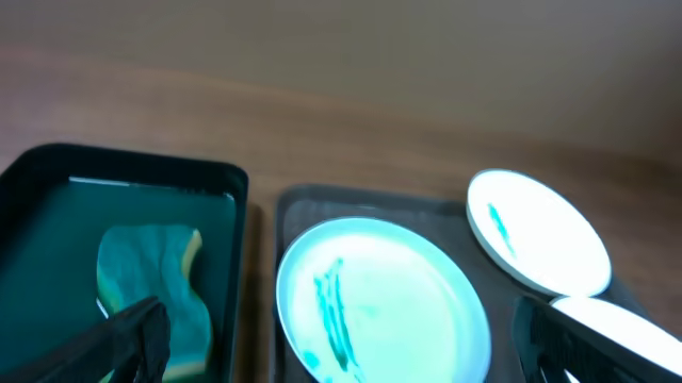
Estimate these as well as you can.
For someone facing the lens head-on, which arm, left or right, could reach the sponge without crossing their body?

right

Judged from the camera's view, is the sentence 'the sponge is not on the gripper's right' true or false?

true

